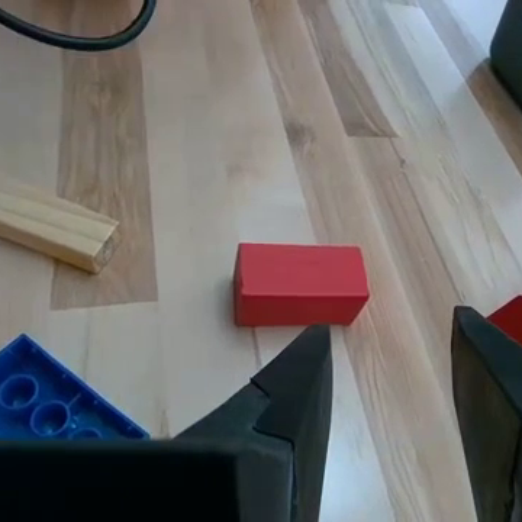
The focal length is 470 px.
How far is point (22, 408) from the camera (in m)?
0.165
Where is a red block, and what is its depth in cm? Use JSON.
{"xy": [299, 282], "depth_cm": 21.5}
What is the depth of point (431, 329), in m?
0.255
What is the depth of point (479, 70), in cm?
42.2
